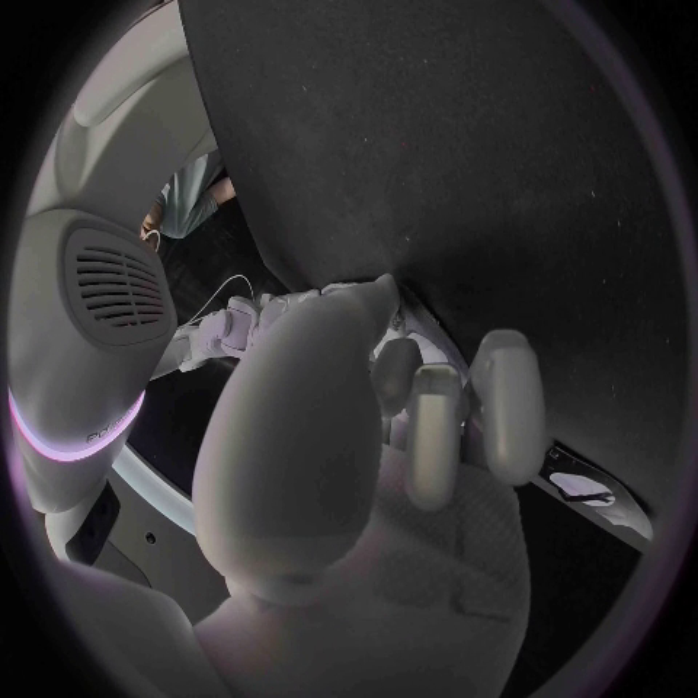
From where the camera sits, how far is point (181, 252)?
86.4 cm

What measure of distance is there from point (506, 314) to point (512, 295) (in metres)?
0.014

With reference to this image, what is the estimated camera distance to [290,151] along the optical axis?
10.6cm

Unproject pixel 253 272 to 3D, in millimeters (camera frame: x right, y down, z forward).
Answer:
(-581, -365, 1060)

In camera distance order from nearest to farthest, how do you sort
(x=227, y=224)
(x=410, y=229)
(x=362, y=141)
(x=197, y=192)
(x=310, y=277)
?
(x=362, y=141) < (x=410, y=229) < (x=310, y=277) < (x=197, y=192) < (x=227, y=224)

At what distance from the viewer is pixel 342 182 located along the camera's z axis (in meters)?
0.104

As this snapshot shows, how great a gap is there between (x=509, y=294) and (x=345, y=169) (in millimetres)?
103

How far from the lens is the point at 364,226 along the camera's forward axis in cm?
12.5

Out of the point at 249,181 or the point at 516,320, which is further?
the point at 249,181

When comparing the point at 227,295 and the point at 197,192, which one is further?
the point at 227,295

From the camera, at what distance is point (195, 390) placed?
3.403 ft

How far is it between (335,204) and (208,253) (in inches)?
47.61

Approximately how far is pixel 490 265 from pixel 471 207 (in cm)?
2.6

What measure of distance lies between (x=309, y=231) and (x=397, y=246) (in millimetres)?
115

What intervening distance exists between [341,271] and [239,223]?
109.3 cm

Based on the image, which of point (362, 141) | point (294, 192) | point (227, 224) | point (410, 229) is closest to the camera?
point (362, 141)

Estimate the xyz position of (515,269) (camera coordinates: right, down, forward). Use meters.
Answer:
(0.073, -0.028, 0.066)

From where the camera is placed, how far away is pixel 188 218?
0.508 m

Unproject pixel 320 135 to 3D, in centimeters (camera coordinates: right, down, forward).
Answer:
(-1.6, -9.2, 8.2)

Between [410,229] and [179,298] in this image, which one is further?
[179,298]

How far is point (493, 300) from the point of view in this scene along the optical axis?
0.089 meters

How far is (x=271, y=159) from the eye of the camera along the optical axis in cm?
12.4

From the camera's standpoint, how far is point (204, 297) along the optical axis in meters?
0.990
